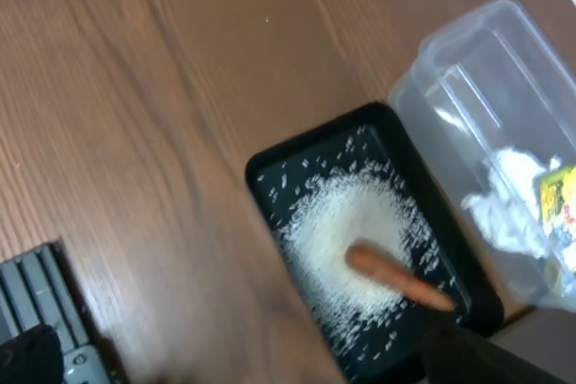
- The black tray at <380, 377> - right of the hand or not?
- Yes.
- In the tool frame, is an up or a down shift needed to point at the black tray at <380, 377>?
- It's down.
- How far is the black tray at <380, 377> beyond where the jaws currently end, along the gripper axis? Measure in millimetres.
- 220 mm or so.
